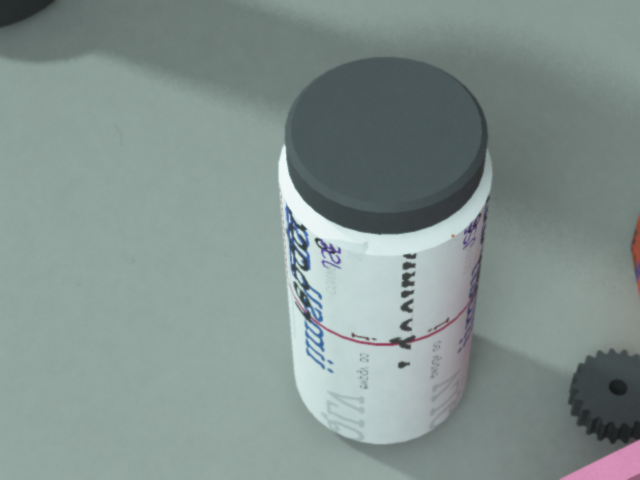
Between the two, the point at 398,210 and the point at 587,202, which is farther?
the point at 587,202

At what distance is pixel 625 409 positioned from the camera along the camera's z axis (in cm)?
50.5

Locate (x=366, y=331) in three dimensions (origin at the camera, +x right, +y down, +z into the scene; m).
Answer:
(0.015, 0.030, 0.443)

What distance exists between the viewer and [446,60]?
62.8cm

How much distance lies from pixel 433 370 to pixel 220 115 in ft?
0.631

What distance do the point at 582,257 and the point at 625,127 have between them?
7.5 centimetres

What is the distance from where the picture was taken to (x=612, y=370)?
1.689 ft

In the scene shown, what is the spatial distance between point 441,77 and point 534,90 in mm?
204

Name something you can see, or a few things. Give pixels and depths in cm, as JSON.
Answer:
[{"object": "jar", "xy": [383, 244], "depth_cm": 40.6}]

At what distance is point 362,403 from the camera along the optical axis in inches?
19.04

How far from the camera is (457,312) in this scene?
1.482ft

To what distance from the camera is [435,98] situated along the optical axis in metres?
0.416

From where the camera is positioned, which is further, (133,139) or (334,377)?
(133,139)

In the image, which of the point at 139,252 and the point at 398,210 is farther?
the point at 139,252

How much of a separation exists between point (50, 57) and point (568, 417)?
0.294 metres

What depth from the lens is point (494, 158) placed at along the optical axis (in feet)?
1.947

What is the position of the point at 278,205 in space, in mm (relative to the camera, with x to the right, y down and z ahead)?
(-18, -15, 581)

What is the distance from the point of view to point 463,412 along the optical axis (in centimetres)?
52.1
